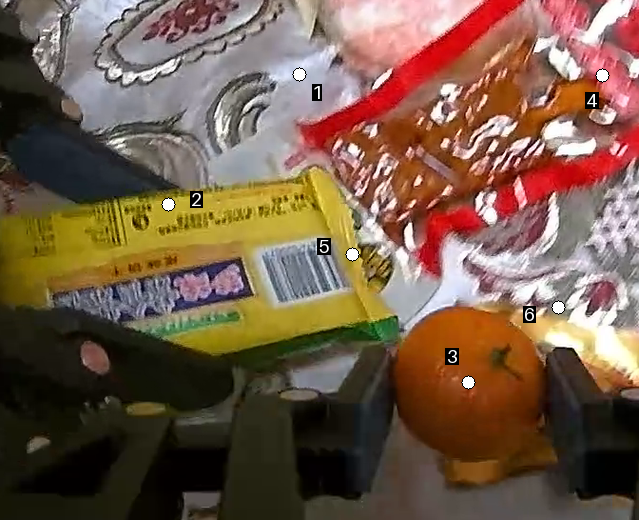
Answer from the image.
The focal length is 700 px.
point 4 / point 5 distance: 4.3 inches
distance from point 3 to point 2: 3.7 inches
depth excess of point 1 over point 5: 2.0 inches
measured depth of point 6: 8.5 inches
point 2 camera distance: 7.4 inches
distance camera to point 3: 5.5 inches
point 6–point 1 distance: 4.8 inches
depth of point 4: 8.8 inches
